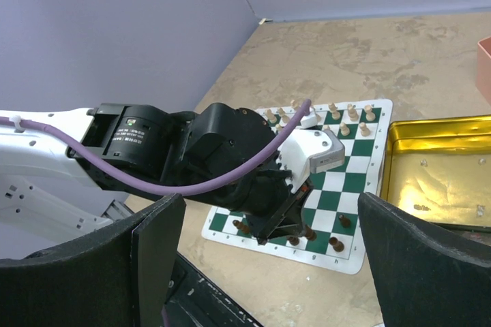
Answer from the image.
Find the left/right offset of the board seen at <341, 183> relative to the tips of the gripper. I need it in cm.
12.0cm right

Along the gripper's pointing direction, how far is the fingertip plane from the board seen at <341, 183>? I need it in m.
approx. 0.222m

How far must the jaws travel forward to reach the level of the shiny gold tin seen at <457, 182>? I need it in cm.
approx. 17.0cm

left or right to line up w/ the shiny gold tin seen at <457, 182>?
right

